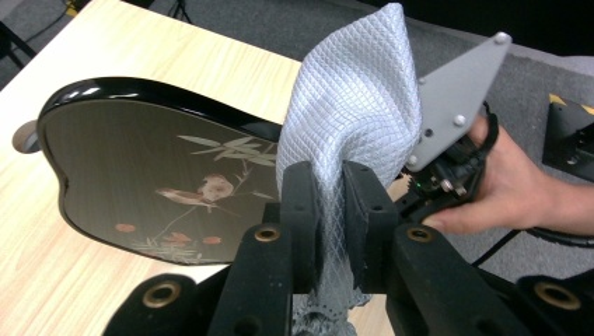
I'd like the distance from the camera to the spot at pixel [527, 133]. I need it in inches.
about 47.9 inches
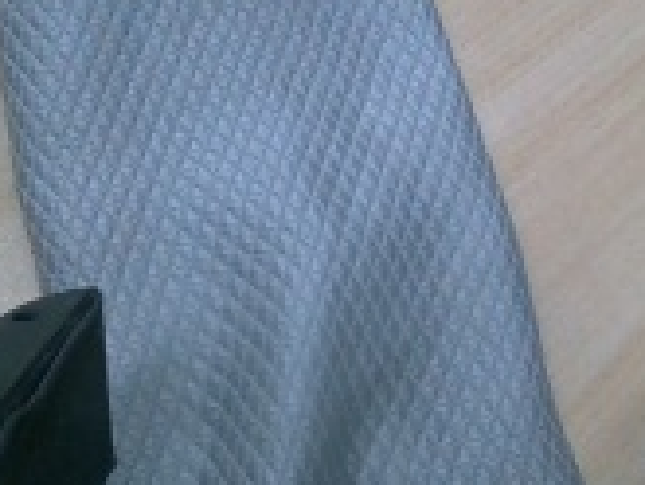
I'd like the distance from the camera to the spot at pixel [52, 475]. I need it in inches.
about 3.0 inches
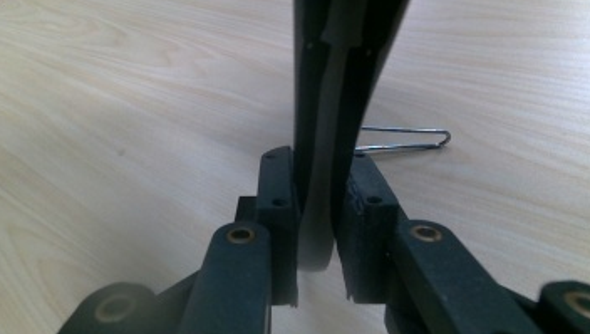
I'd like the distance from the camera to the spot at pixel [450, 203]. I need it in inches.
about 7.4 inches
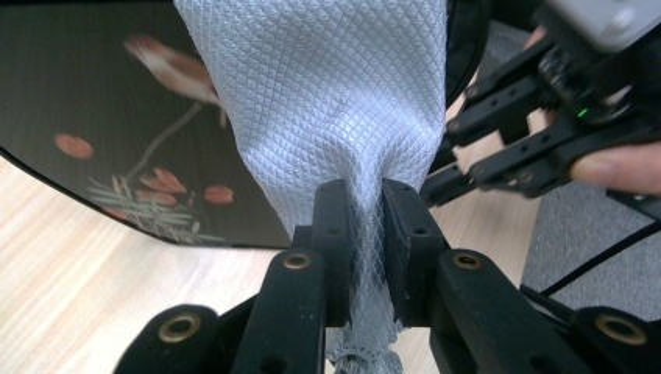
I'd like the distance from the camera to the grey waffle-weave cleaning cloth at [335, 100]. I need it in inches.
about 3.7 inches
